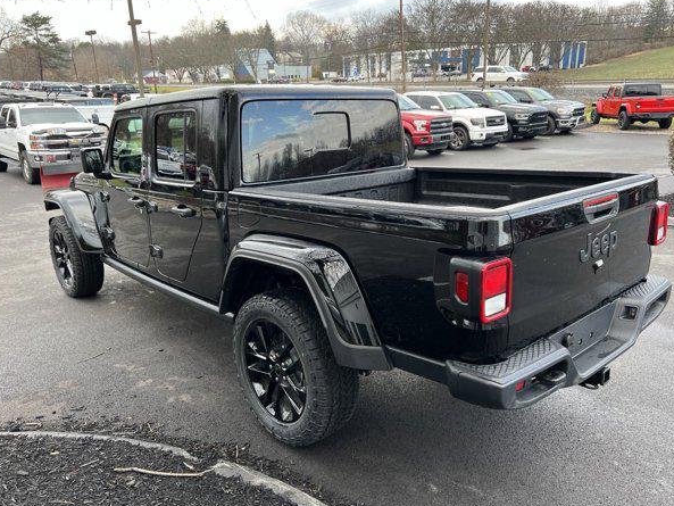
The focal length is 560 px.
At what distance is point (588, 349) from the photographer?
2.80 m

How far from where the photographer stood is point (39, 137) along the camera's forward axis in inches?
508

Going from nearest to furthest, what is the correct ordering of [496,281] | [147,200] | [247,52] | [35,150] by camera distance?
[496,281] < [147,200] < [35,150] < [247,52]

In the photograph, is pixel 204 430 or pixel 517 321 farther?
pixel 204 430

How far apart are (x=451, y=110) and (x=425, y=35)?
2105 inches

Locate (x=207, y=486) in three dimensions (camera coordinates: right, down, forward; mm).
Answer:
(-604, 1086, 2613)

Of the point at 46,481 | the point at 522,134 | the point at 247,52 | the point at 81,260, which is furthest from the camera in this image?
the point at 247,52

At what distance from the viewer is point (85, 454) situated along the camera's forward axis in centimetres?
285

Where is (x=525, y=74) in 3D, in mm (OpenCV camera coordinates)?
(17842, -16875, 53434)

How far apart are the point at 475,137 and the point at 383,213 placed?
15842 millimetres

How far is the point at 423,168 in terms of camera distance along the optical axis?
4.34 m

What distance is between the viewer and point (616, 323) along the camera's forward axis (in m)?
2.96

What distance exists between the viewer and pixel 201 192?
11.2 ft

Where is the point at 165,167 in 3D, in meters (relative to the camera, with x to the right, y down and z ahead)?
(-1.17, -0.58, 3.84)

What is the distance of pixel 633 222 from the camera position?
301 centimetres

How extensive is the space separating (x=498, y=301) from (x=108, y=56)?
8542 cm

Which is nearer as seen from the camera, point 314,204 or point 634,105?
point 314,204

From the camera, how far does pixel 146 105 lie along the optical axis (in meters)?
3.99

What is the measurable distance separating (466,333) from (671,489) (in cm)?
136

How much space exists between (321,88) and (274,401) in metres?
2.03

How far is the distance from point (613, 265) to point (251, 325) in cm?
194

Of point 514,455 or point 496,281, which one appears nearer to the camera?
point 496,281

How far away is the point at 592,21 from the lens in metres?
67.9
